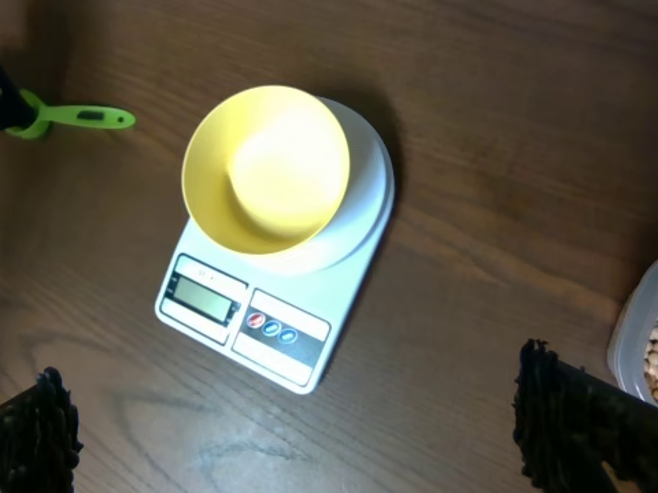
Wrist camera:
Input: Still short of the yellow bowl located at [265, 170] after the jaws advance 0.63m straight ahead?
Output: No.
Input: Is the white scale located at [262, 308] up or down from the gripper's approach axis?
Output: Down.
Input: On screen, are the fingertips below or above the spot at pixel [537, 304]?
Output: Below.
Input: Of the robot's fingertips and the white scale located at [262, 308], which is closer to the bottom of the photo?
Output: The robot's fingertips.
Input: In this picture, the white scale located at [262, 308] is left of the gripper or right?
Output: Left.
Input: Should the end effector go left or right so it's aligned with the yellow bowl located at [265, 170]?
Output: Left.
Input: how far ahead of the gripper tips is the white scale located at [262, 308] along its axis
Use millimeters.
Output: 227mm.
